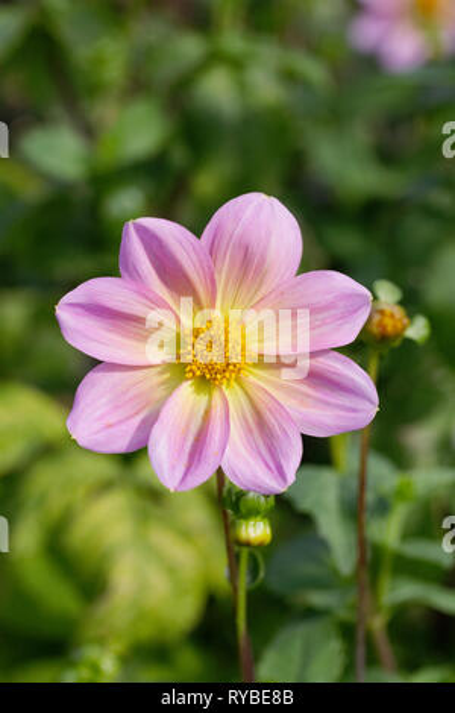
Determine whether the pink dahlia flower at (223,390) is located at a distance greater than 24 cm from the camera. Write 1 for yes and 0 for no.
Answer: 1
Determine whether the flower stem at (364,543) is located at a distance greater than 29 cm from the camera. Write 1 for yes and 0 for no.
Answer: 1
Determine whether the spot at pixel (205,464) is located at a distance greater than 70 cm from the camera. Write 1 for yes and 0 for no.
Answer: 0
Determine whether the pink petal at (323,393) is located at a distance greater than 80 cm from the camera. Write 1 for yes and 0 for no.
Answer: 0
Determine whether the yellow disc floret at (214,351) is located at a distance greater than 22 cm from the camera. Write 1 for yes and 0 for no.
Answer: 1
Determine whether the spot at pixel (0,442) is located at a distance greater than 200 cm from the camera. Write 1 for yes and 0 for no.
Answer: 0
